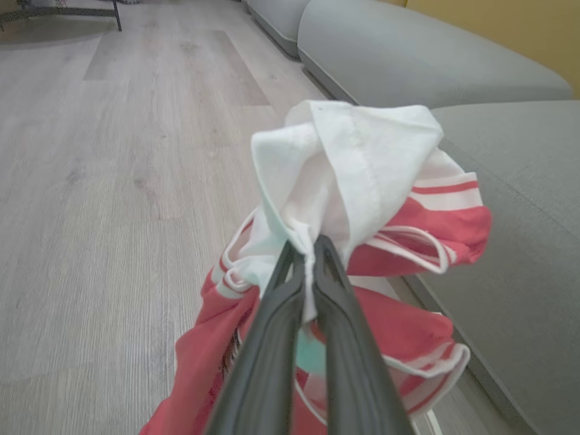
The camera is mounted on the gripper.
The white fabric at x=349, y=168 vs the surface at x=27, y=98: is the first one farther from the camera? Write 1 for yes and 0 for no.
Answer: 0
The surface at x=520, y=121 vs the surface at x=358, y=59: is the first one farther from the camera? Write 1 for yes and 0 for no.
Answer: 0
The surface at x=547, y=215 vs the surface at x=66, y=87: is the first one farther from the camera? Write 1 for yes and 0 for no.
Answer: 0
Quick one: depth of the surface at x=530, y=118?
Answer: 0.506 m.
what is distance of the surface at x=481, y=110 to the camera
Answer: 0.530 m.
